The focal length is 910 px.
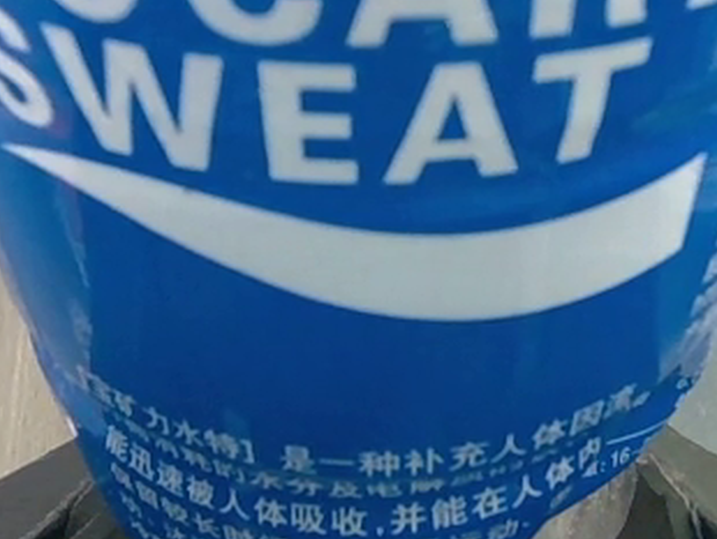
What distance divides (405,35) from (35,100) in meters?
0.023

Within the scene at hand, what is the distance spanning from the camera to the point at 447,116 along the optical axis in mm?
50

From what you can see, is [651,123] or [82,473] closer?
[651,123]

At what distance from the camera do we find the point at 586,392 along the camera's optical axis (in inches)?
2.67

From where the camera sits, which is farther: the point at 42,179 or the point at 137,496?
the point at 137,496

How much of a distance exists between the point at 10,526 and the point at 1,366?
454mm

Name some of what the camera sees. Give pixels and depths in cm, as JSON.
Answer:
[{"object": "blue-label bottle", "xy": [361, 176], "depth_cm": 5.3}]

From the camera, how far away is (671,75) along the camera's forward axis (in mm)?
52

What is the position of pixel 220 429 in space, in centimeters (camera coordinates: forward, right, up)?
(6.8, -1.0, -1.2)

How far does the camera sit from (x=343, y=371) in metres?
0.062

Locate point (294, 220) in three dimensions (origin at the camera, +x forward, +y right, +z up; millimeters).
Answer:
(55, -4, 3)

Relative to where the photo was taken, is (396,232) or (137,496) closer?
(396,232)

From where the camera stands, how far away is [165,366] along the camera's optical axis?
0.065 meters

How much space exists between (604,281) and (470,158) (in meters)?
0.015

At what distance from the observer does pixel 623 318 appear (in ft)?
0.210

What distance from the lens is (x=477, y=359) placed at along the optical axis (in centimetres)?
6.2

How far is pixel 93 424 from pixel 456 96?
1.74 inches

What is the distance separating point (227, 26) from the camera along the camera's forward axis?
48 mm
